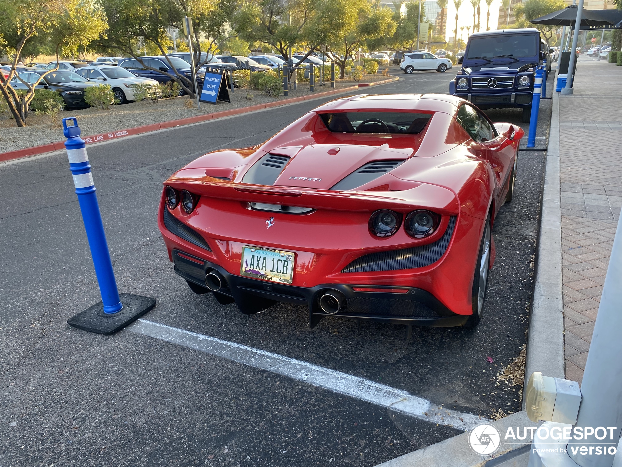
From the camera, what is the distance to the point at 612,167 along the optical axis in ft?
21.0

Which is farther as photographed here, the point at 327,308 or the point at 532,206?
the point at 532,206

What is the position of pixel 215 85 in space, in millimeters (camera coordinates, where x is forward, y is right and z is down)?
(16031, -3245, -5019)

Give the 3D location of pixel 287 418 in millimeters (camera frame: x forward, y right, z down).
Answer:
(2383, -118, 930)

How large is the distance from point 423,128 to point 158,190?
4.29 m

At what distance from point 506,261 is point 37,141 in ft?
34.6

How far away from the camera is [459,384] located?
2.58 metres

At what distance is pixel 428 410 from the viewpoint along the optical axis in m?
2.39

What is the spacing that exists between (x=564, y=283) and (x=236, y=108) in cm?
1399

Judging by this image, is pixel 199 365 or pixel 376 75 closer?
pixel 199 365

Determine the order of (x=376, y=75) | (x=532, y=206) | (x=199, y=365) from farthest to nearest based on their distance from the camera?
(x=376, y=75) > (x=532, y=206) > (x=199, y=365)

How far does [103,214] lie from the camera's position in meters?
5.60

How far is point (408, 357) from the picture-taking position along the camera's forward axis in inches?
112

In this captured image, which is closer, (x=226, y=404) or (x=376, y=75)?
(x=226, y=404)

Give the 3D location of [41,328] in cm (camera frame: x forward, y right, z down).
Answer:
(328, -187, 66)

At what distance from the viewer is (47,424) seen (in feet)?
7.88

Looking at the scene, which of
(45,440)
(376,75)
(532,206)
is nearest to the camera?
(45,440)

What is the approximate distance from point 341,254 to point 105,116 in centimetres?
1394

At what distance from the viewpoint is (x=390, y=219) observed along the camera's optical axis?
8.00 ft

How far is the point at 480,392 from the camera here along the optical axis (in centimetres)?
251

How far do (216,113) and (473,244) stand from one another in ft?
43.1

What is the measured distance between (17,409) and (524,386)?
107 inches

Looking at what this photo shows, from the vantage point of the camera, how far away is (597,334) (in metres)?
1.58
